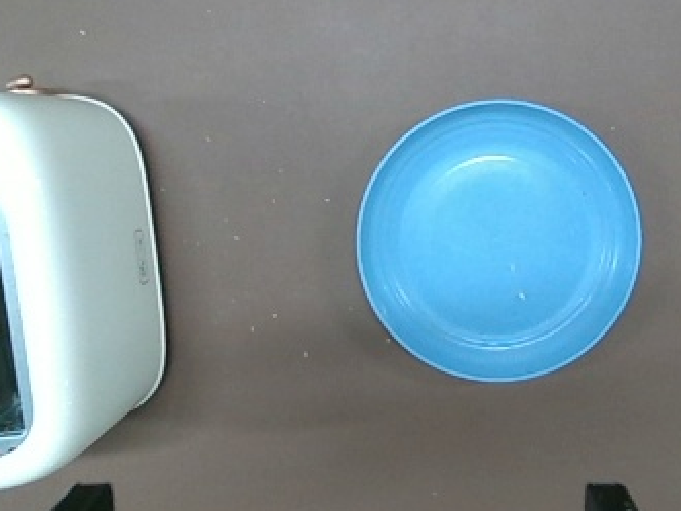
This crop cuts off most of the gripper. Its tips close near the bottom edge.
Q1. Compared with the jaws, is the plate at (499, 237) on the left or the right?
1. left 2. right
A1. 2

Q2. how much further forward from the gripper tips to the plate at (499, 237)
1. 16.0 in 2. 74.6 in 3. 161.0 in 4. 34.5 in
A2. 1

